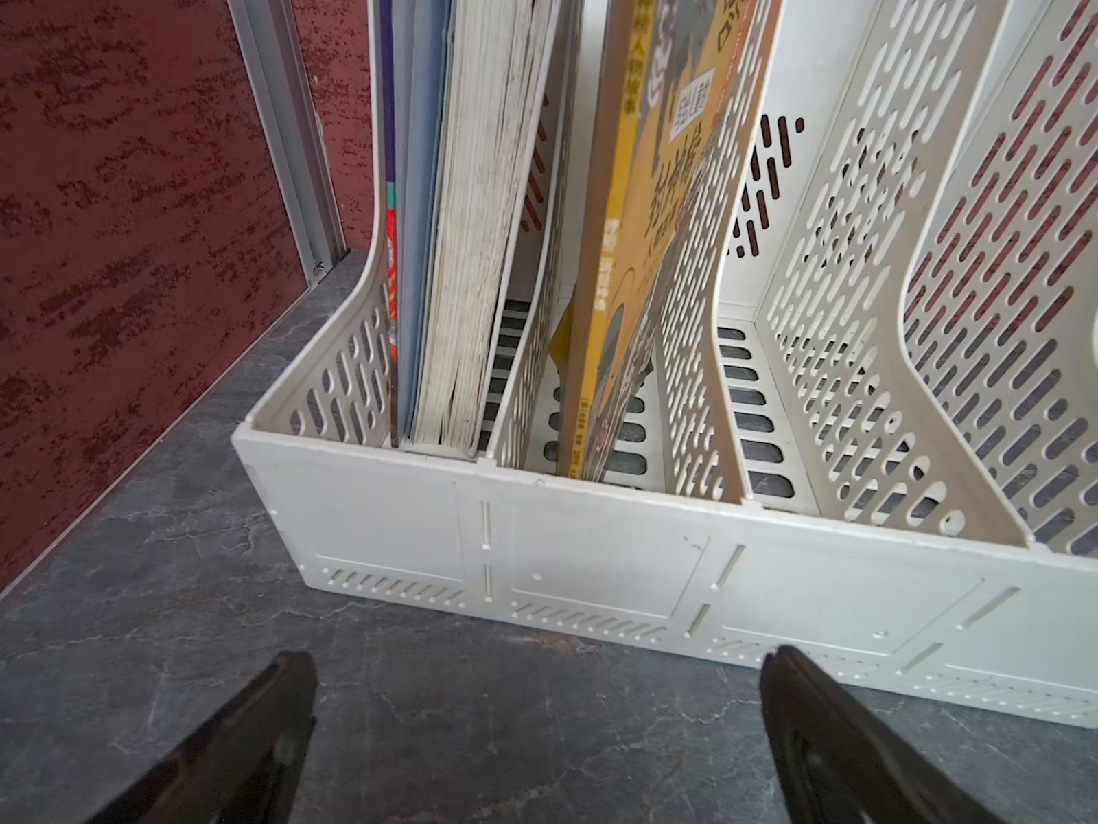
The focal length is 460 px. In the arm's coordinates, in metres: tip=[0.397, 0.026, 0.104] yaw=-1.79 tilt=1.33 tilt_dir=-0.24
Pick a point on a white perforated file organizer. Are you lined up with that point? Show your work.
White perforated file organizer: at (710, 568)
Going straight down, the gripper lands at: (522, 792)
Error right in the image ≈ 0.060 m
Error up in the image ≈ 0.045 m
Image right, in the arm's axes = (cos(yaw), sin(yaw)) = (cos(-1.79), sin(-1.79)) = (-0.217, -0.976)
Image up, in the arm's axes = (-sin(yaw), cos(yaw)) = (0.976, -0.217)
Move = error right × image right + error up × image up = 0.060 × (-0.217, -0.976) + 0.045 × (0.976, -0.217) = (0.031, -0.068) m
New position = tip + move = (0.397, 0.026) + (0.031, -0.068) = (0.428, -0.042) m
Distance to move = √(0.031² + (-0.068)²) = 0.075 m
Lined up (within 0.02 m)? 0.075 ≥ 0.02, so no
